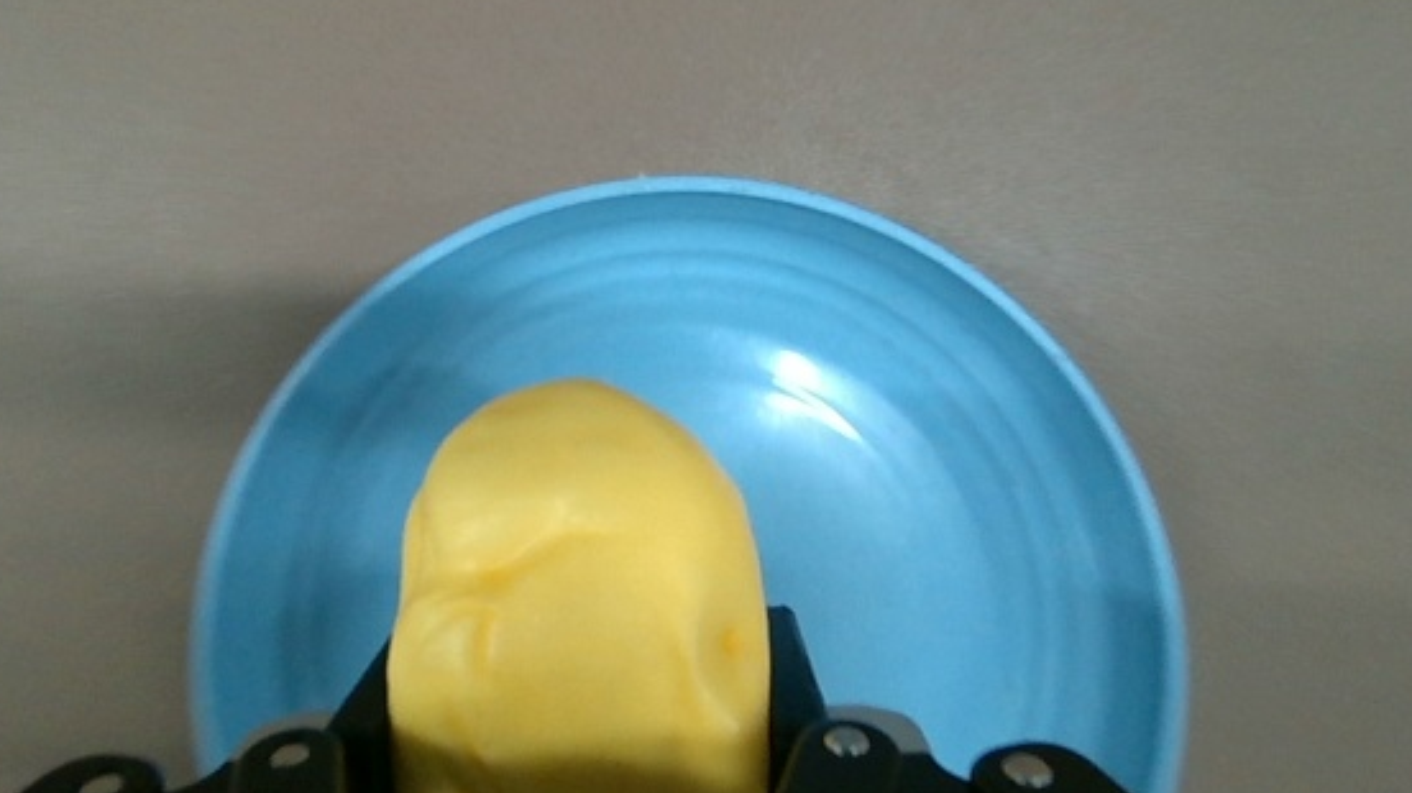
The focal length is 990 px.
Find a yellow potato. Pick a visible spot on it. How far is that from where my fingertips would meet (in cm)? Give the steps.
Where the fingertips would meet: pixel (598, 658), depth: about 16.4 cm
Yellow potato: pixel (581, 653), depth: about 11.4 cm
Forward = object depth - fingertip depth = 11.4 - 16.4 = -5.0 cm
Right of the fingertips: about 0.1 cm
Down from the fingertips: about -1.9 cm
Total distance = sqrt(forward^2 + right^2 + down^2) = sqrt((-5.0)^2 + 0.1^2 + (-1.9)^2) = 5.3 cm
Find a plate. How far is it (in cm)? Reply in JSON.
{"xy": [955, 512], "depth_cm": 21.2}
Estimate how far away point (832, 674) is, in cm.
21.4
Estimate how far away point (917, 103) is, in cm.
22.2
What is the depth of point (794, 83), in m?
0.223
